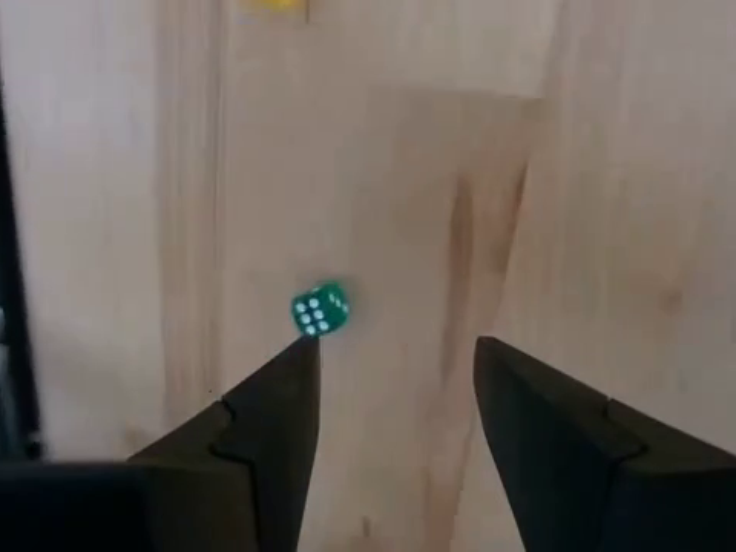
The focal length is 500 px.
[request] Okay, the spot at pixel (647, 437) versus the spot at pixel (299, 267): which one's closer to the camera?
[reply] the spot at pixel (647, 437)
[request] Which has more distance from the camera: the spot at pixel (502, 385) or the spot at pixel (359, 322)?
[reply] the spot at pixel (359, 322)
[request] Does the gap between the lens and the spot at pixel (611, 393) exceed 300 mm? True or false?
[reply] false
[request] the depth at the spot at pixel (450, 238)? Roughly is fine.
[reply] 143 mm
